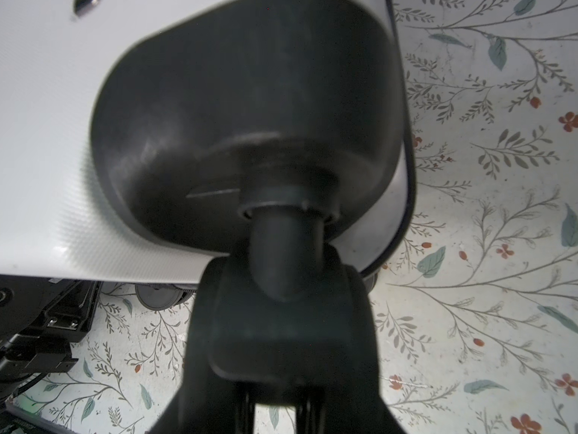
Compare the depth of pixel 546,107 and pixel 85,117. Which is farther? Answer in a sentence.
Between pixel 85,117 and pixel 546,107, the one that lies farther from the camera is pixel 546,107.

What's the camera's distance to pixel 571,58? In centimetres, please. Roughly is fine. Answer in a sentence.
The range from the camera to pixel 571,58 is 25 centimetres.

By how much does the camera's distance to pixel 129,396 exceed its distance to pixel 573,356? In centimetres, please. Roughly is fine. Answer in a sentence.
Relative to the camera, pixel 129,396 is deeper than pixel 573,356 by 11 centimetres.

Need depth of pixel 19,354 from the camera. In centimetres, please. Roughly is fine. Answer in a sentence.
The z-distance from the camera to pixel 19,354 is 22 centimetres.

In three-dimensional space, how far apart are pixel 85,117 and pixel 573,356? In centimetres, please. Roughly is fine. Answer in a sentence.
Taking depth into account, pixel 85,117 and pixel 573,356 are 35 centimetres apart.

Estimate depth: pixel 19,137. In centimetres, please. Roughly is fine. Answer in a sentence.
The distance between the lens and pixel 19,137 is 7 centimetres.

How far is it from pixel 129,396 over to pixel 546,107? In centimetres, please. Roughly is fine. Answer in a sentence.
The Euclidean distance from pixel 129,396 to pixel 546,107 measures 55 centimetres.

